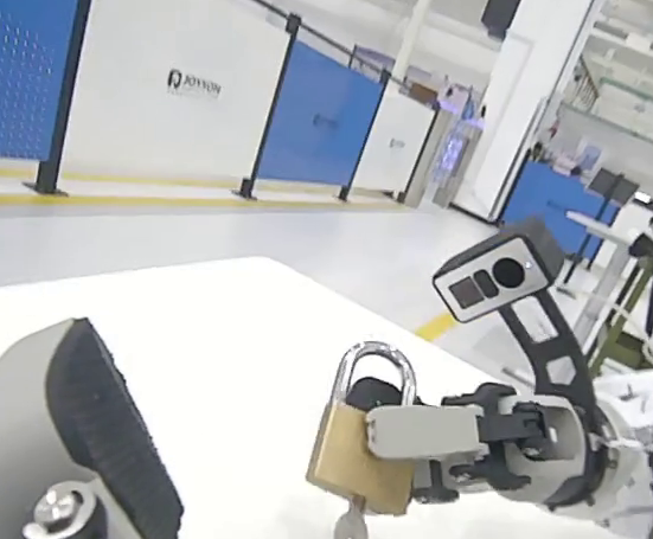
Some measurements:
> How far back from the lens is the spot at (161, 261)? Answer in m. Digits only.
2.4
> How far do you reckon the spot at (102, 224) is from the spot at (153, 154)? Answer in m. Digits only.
0.8
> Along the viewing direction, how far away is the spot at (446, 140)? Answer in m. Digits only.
5.9
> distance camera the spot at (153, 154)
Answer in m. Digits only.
3.2
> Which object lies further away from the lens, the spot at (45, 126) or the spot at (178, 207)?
spot at (178, 207)
